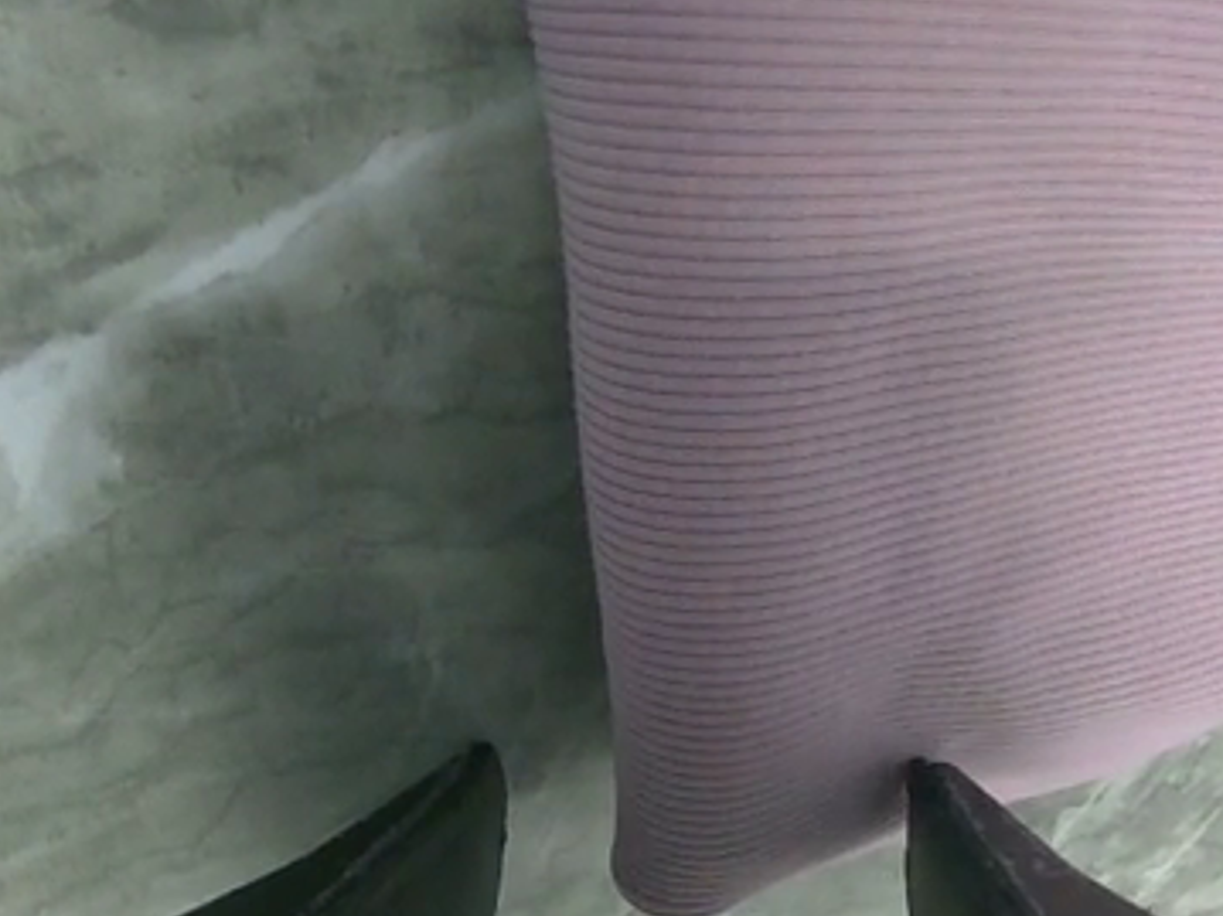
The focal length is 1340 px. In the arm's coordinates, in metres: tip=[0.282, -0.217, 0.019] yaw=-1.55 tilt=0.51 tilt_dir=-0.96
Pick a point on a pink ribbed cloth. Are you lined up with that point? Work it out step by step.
Pink ribbed cloth: pixel (1187, 260)
Spot straight below the gripper: (695, 783)
Error right in the picture ≈ 0.055 m
Error up in the picture ≈ 0.053 m
Picture right, in the arm's axes = (cos(yaw), sin(yaw)) = (cos(-1.55), sin(-1.55)) = (0.021, -1.000)
Picture up, in the arm's axes = (-sin(yaw), cos(yaw)) = (1.000, 0.021)
Move = error right × picture right + error up × picture up = 0.055 × (0.021, -1.000) + 0.053 × (1.000, 0.021) = (0.054, -0.054) m
Target = tip + move = (0.282, -0.217) + (0.054, -0.054) = (0.336, -0.271) m
Length of the move = √(0.054² + (-0.054)²) = 0.076 m
Lined up (within 0.02 m)? 0.076 ≥ 0.02, so no
